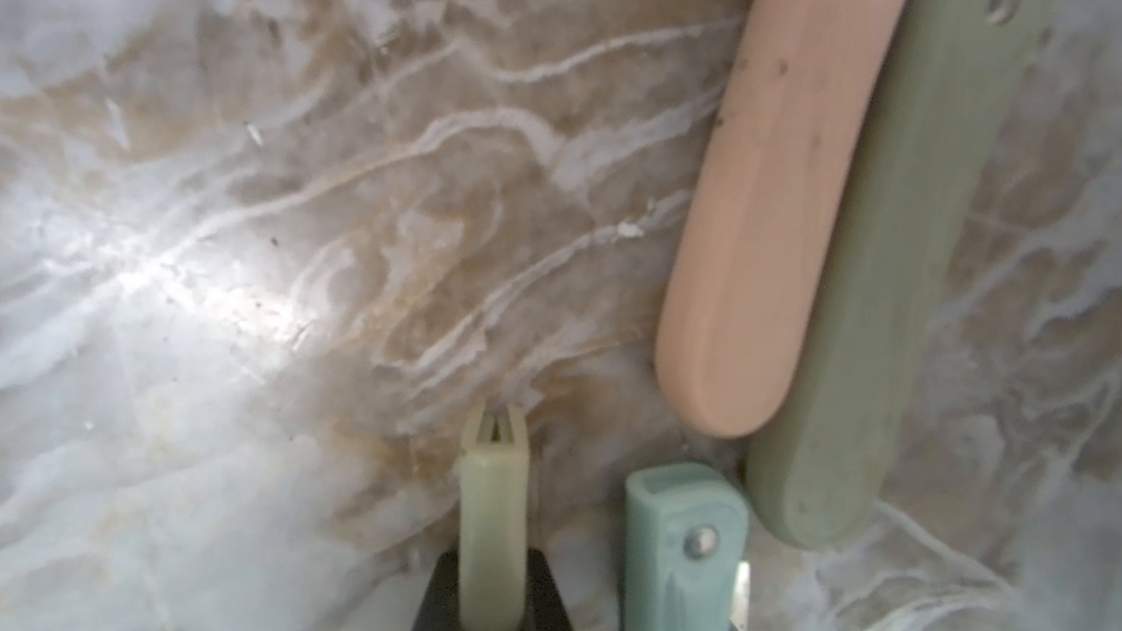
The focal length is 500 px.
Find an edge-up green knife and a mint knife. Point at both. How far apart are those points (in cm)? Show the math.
Edge-up green knife: pixel (487, 508), depth ≈ 7.2 cm
Mint knife: pixel (673, 585), depth ≈ 9.1 cm
Difference across the image ≈ 4.0 cm
Depth difference = 9.1 − 7.2 = 1.9 cm
Distance = √(difference across the image² + depth difference²) = √(4.0² + 1.9²) = 4.4 cm
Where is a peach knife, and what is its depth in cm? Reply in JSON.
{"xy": [782, 162], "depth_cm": 7.4}
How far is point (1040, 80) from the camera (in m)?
0.086
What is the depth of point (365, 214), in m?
0.079
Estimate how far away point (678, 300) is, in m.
0.080
